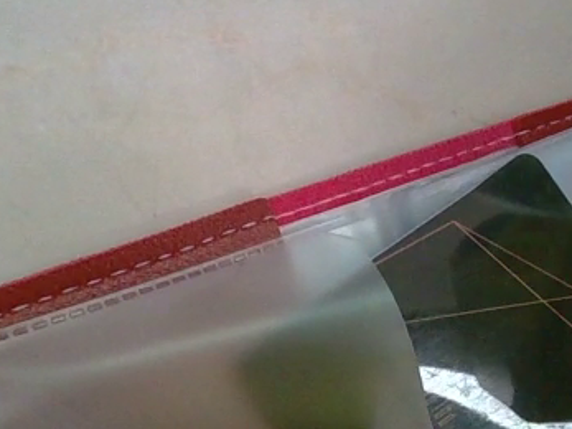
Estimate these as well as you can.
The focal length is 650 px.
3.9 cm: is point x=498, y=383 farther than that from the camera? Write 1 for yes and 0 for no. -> 1
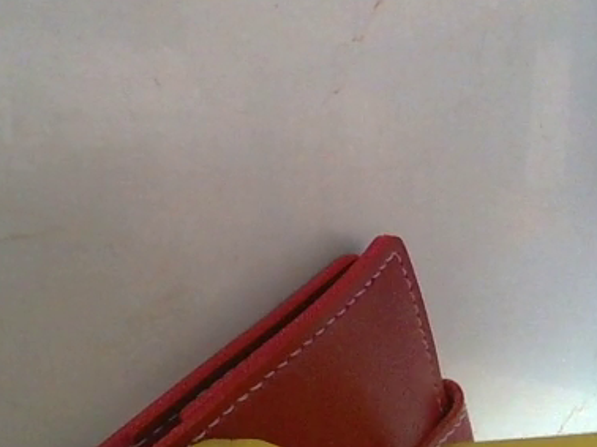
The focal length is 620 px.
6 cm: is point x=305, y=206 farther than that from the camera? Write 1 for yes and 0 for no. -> 1
